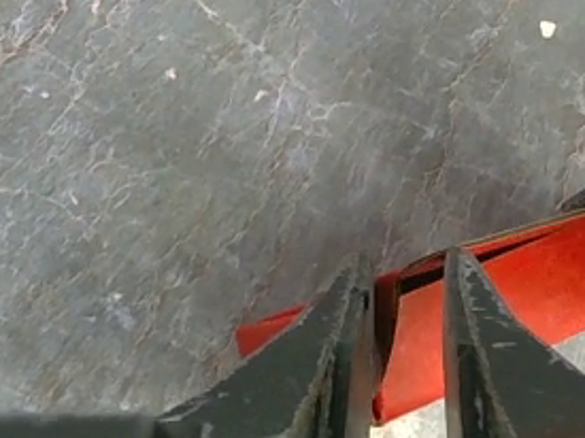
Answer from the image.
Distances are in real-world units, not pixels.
distance from the spot at (x=177, y=224) to the spot at (x=277, y=288) is roughly 3.3 cm
From where the picture was taken, the spot at (x=383, y=90) is about 26.3 cm away.
From where the picture was taken, the spot at (x=232, y=337) is about 23.6 cm away.
From the look of it, the spot at (x=196, y=241) is 23.7 cm from the camera.
The spot at (x=41, y=103) has a depth from the camera of 23.1 cm.
Along the camera's viewing axis, the spot at (x=177, y=224) is 23.7 cm out.
From the look of it, the spot at (x=277, y=288) is 24.2 cm from the camera.
In camera coordinates, the spot at (x=43, y=315) has a depth of 22.3 cm.
